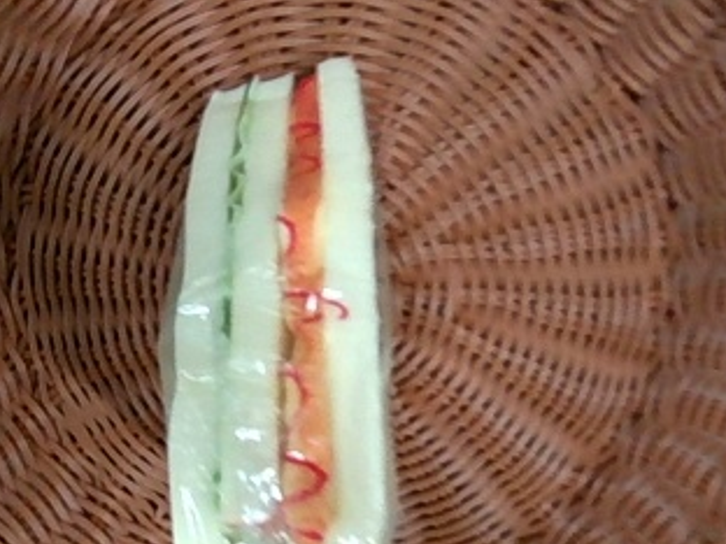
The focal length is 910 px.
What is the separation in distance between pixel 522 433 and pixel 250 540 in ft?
0.432

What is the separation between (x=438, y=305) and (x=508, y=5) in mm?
95

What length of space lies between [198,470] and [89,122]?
5.47 inches

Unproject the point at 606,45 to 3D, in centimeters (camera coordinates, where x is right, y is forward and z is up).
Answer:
(7.3, 28.0, 6.8)

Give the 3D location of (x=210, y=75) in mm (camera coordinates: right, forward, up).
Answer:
(-49, 286, 62)

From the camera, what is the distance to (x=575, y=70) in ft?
0.928

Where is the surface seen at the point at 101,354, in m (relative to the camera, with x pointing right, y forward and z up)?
(-0.089, 0.301, -0.028)

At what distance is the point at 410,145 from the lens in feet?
0.930

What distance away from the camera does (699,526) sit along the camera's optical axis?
0.882ft

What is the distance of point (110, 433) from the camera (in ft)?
1.004

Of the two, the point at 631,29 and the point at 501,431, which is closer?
the point at 631,29

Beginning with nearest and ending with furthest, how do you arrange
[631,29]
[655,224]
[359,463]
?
[359,463]
[631,29]
[655,224]

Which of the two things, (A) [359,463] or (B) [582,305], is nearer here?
(A) [359,463]

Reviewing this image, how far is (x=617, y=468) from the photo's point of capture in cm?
29.6

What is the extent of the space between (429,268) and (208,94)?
0.090 meters

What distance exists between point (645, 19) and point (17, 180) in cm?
20.1

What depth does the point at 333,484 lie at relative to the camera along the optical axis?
195 millimetres

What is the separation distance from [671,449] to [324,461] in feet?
0.441

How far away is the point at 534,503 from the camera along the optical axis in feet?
0.994

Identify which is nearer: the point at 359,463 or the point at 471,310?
the point at 359,463

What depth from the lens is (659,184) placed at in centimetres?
28.7

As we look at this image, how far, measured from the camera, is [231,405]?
208 millimetres

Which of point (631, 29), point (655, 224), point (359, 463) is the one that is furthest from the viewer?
point (655, 224)
